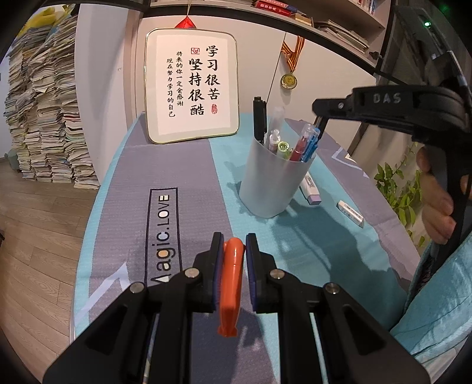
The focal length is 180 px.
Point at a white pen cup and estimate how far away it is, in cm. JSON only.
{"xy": [273, 179], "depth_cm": 18.9}
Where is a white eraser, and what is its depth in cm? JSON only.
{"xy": [343, 207], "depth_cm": 26.9}
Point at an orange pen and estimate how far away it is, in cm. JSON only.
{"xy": [232, 273], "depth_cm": 10.1}
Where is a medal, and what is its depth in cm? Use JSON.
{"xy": [289, 81], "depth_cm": 56.8}
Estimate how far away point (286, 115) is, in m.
0.692
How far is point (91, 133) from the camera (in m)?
0.537
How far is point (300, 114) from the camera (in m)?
0.689
